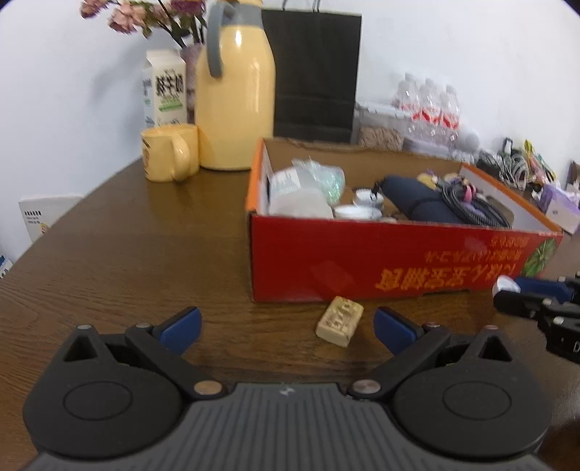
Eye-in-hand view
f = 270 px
Please compute the straight-line distance between the tan block seen at (340, 321) and the worktop seen at (127, 254). No need to be exact. Spell it out.
twenty centimetres
which of the worktop and the tan block does the camera see from farther away
the worktop
Does the tan block stretch wider than 3.7 centimetres? Answer yes or no.
no
